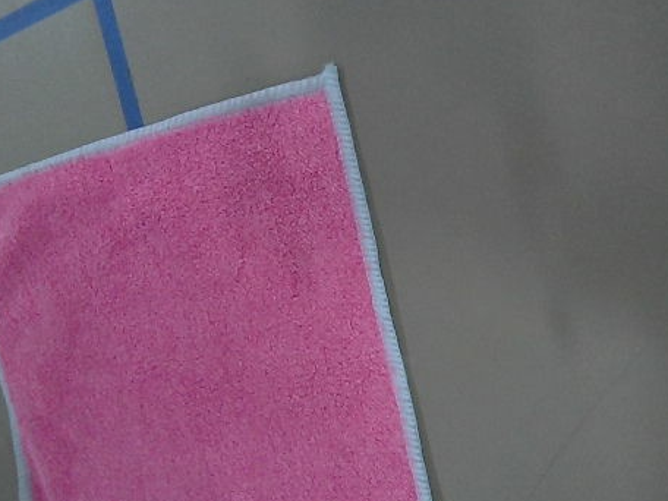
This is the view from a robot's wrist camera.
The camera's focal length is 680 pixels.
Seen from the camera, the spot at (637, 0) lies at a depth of 20.9 centimeters.
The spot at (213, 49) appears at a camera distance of 28.9 centimeters.
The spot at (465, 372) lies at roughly 26.2 centimeters from the camera.
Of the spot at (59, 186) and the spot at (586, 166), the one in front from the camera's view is the spot at (586, 166).
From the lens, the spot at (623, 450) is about 23.9 centimeters away.
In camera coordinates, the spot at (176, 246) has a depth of 31.5 centimeters.
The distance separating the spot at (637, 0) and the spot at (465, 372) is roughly 14.7 centimeters.
